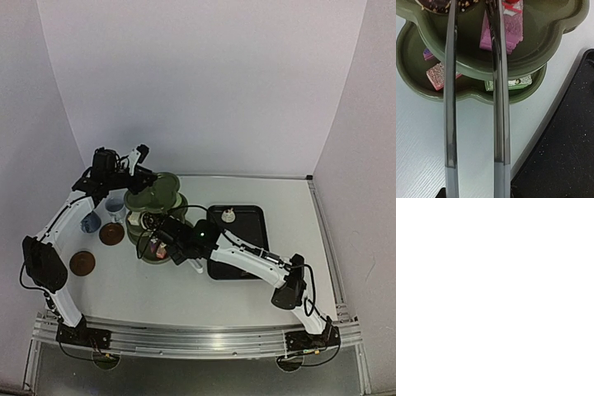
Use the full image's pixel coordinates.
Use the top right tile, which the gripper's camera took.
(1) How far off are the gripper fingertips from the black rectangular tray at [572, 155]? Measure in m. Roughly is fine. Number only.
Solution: 0.28
